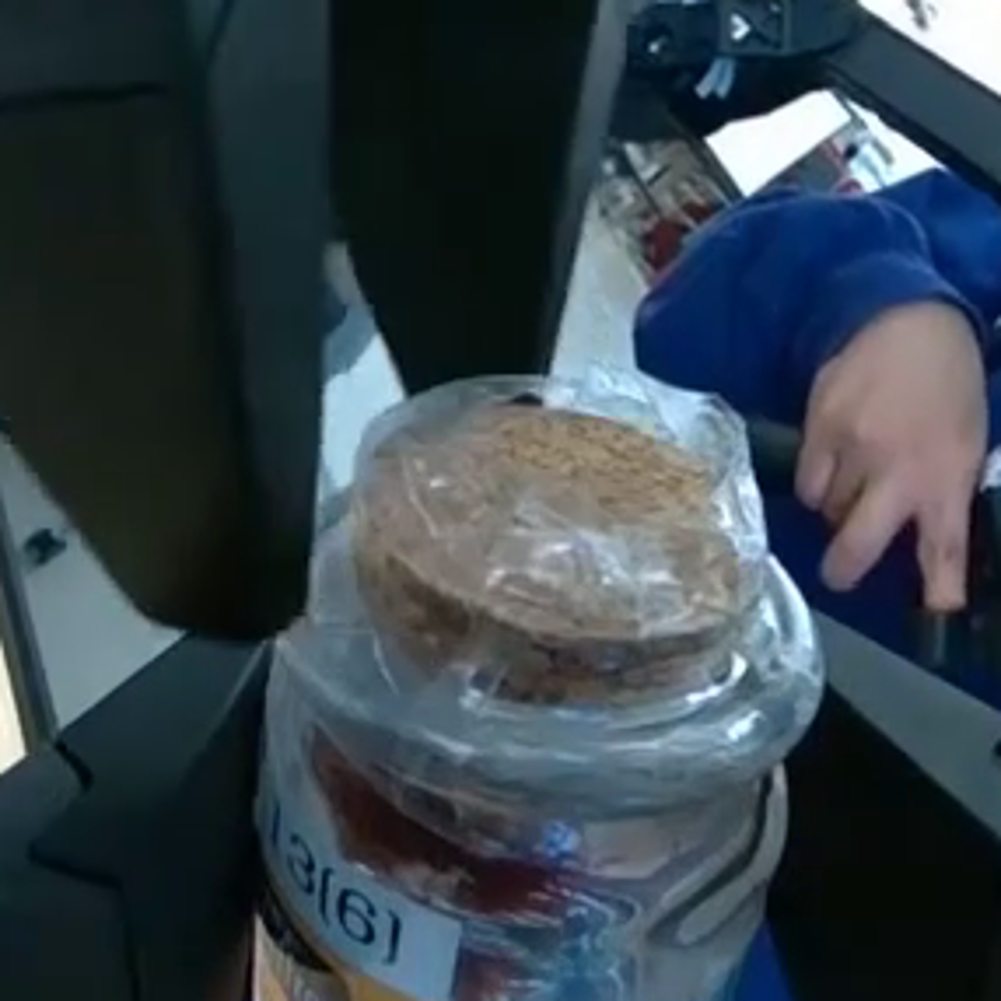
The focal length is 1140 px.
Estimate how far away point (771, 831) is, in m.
0.079
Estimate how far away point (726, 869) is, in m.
0.074
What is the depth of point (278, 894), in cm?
8.1
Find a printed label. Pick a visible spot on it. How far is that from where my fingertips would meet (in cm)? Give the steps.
Where the fingertips would meet: pixel (489, 640), depth ≈ 11.0 cm
Printed label: pixel (386, 936), depth ≈ 7.2 cm
Forward = object depth - fingertip depth = 7.2 - 11.0 = -3.8 cm
Right of the fingertips ≈ -1.0 cm
Down from the fingertips ≈ 1.3 cm
Total distance = √(forward² + right² + down²) = √((-3.8)² + (-1.0)² + 1.3²) = 4.1 cm
